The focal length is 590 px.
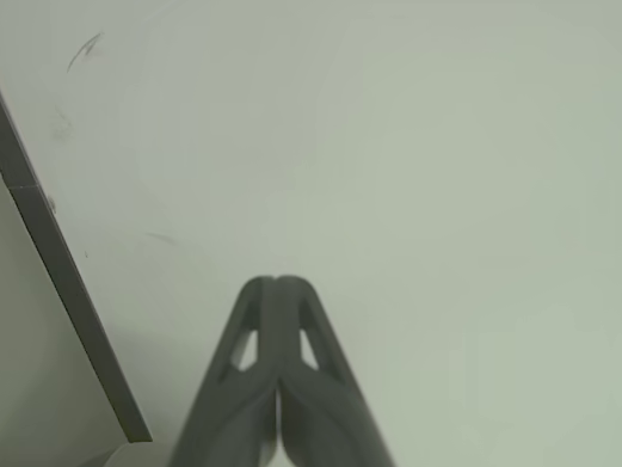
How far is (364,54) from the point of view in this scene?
61.6 centimetres

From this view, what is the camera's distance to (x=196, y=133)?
0.68 meters

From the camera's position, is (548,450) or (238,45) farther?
(548,450)

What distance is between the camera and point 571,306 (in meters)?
0.78

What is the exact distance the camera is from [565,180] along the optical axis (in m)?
0.68

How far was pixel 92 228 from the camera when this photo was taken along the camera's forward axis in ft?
2.50

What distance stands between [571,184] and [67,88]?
1.931 ft

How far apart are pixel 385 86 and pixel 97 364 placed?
613 mm

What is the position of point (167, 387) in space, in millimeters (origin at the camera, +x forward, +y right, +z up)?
(929, -226, -243)

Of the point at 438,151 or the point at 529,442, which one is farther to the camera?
the point at 529,442

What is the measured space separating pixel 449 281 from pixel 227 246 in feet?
0.95

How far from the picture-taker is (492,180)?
687mm

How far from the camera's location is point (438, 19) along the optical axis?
0.59 m

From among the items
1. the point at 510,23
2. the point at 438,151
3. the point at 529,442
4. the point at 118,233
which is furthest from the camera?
the point at 529,442

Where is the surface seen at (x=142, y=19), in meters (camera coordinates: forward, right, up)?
(0.607, -0.178, 0.228)

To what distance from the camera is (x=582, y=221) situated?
2.328ft

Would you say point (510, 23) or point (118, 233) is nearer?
point (510, 23)

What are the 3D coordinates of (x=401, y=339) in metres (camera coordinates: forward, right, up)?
(0.834, 0.127, -0.148)

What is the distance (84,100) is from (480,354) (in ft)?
2.03

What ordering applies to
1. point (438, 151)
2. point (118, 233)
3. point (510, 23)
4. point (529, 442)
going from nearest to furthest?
point (510, 23), point (438, 151), point (118, 233), point (529, 442)

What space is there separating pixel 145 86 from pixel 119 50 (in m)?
0.05

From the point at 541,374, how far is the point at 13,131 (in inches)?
30.42

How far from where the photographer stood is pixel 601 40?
1.934ft
